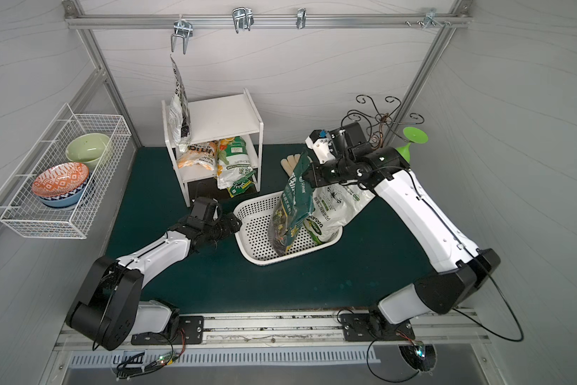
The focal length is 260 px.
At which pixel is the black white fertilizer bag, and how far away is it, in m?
(179, 126), 0.688 m
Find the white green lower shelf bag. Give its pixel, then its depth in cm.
(234, 164), 88.9 cm
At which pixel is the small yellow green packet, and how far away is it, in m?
(236, 189), 1.025 m
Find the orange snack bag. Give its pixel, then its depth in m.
(205, 155), 0.861 m
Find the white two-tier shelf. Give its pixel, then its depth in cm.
(226, 117), 88.8 cm
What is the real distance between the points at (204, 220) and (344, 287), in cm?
50.4
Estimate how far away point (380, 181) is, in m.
0.50
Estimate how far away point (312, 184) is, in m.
0.66
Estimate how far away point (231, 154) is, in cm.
90.5
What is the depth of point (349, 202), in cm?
80.3
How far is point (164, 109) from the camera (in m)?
0.82
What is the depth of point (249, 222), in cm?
97.4
